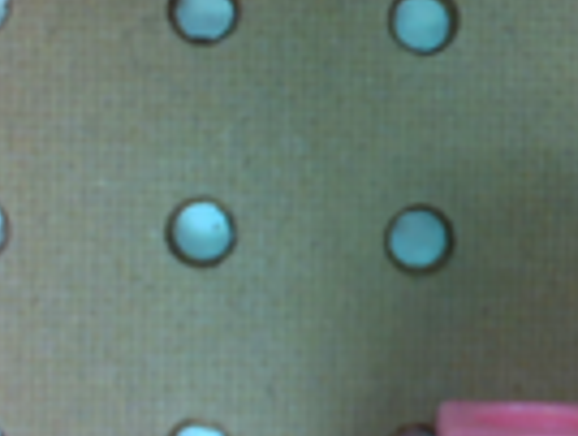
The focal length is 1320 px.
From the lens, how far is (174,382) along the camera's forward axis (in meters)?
0.153

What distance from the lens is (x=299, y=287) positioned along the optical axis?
0.152 meters

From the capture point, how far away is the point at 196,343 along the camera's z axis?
15.3 centimetres

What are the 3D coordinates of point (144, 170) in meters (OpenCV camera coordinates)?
(-0.016, -0.005, 0.153)

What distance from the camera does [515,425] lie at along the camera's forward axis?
13.7 cm

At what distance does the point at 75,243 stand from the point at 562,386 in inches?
2.29

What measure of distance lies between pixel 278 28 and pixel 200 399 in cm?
4.3

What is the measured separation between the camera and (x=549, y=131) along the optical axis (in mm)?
151

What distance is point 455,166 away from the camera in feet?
0.496

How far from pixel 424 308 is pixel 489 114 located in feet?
0.078

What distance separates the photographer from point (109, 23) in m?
0.153

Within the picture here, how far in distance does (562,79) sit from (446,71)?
0.014 meters

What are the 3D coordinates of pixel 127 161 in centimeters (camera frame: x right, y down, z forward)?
(-1.8, -0.6, 15.3)

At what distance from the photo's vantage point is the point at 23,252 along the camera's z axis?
0.504ft

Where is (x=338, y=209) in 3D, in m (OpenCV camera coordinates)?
(0.006, -0.001, 0.152)

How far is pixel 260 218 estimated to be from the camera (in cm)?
15.2

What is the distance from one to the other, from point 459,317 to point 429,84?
0.027 meters

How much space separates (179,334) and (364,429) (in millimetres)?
24
